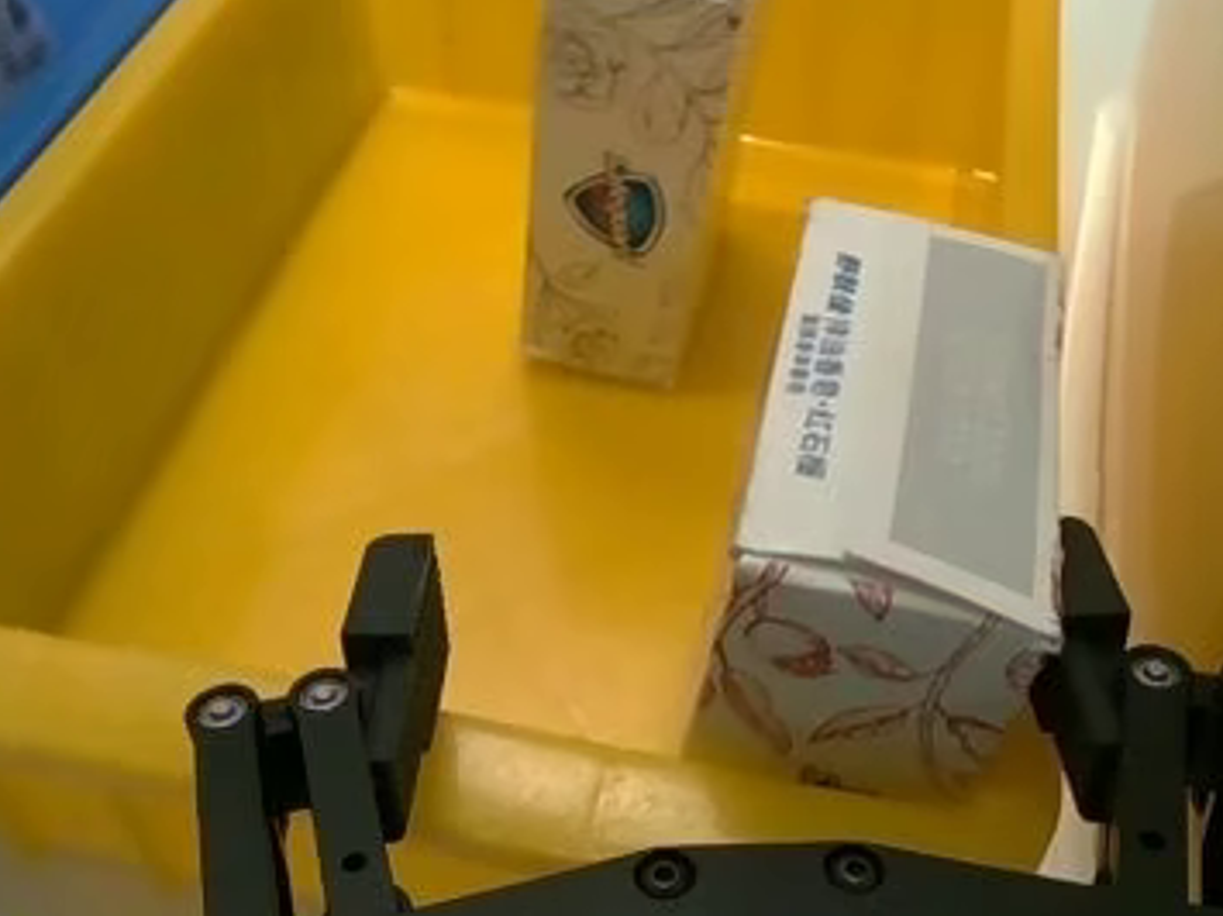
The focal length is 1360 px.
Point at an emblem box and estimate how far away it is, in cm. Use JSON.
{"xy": [652, 77], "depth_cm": 22.8}
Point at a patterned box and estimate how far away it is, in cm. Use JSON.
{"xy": [897, 497], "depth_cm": 14.1}
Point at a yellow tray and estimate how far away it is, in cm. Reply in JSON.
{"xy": [60, 473], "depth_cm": 23.8}
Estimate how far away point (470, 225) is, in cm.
32.4
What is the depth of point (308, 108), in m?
0.31
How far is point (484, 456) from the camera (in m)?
0.28
